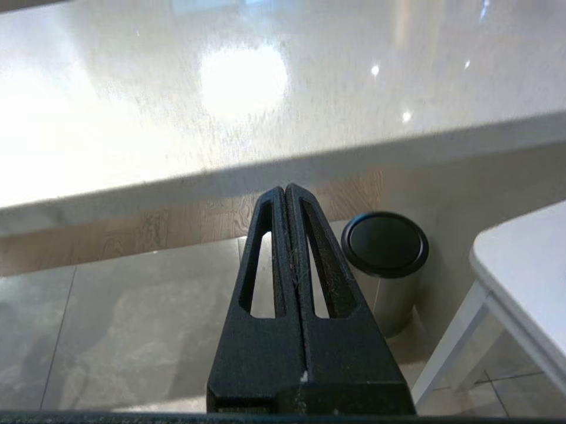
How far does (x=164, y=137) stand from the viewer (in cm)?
38.1

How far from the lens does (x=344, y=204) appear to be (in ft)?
4.524

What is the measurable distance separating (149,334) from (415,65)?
100.4 centimetres

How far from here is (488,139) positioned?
370mm

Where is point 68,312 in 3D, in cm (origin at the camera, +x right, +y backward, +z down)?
(-68.5, -115.8, 32.1)

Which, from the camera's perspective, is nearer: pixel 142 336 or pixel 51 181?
pixel 51 181

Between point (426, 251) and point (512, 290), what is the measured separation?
1.724 ft

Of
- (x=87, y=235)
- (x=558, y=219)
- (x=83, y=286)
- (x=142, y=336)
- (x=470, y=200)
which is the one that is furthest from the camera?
(x=87, y=235)

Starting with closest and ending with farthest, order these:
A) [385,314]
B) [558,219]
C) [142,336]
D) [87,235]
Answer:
[558,219], [385,314], [142,336], [87,235]

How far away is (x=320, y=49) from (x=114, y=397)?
99.6 cm

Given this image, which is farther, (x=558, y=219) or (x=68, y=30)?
(x=68, y=30)

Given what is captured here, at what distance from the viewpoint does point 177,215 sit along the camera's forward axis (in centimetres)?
140.9

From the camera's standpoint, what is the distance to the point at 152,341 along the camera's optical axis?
42.45 inches

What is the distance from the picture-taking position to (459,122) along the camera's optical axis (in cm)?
36.1

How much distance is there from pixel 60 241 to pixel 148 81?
3.738 feet

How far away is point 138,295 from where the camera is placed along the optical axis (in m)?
1.182

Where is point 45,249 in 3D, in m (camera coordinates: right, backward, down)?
(-0.872, -1.331, 0.138)

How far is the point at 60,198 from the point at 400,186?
0.926m

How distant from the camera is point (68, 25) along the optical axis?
0.640 meters

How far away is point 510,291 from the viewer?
0.372 metres

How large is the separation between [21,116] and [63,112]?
5.6 cm

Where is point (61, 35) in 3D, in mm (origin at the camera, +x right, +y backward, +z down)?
(-370, -607, -295)

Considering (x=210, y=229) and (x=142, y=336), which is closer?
(x=142, y=336)
